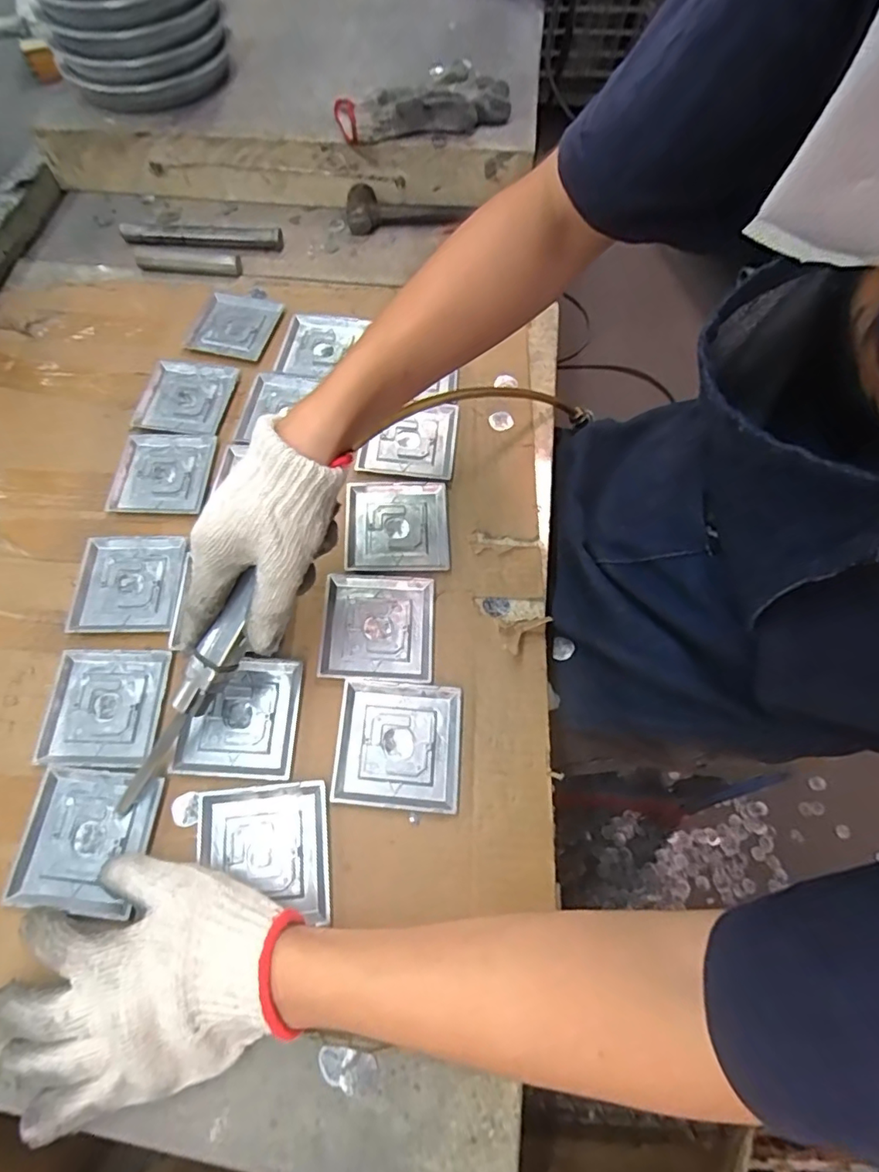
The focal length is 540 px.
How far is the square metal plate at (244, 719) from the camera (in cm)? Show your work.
Endpoints: (176, 744), (294, 743)
Physical size ≈ 9.1 cm
Size in the image = sqrt((294 - 176)^2 + (744 - 743)^2) = 118 px
Depth = focal length * physical size / size in the image = 540 * 9.1 / 118 = 41.6 cm
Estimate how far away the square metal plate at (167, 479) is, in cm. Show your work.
Endpoints: (115, 474), (210, 474)
Physical size ≈ 9.1 cm
Size in the image = 210 - 115 = 95 px
Depth = focal length * physical size / size in the image = 540 * 9.1 / 95 = 51.7 cm
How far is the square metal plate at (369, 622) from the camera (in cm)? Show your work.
Endpoints: (323, 628), (433, 628)
Physical size ≈ 9.0 cm
Size in the image = 433 - 323 = 110 px
Depth = focal length * physical size / size in the image = 540 * 9.0 / 110 = 44.2 cm
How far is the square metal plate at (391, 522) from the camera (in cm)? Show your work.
Endpoints: (346, 527), (449, 527)
Physical size ≈ 9.1 cm
Size in the image = 449 - 346 = 103 px
Depth = focal length * physical size / size in the image = 540 * 9.1 / 103 = 47.7 cm
